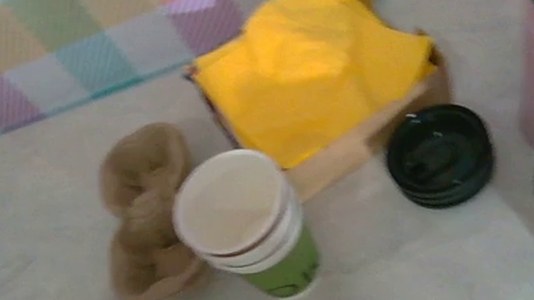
Operator: A curtain drawn across the picture starting from the right side would cover which first, the loose black lid or the brown cup carrier?
Robot: the loose black lid
Operator: For someone opposite the camera, to bring the brown cup carrier closer to the loose black lid, should I say move it to your left or right?
Robot: left
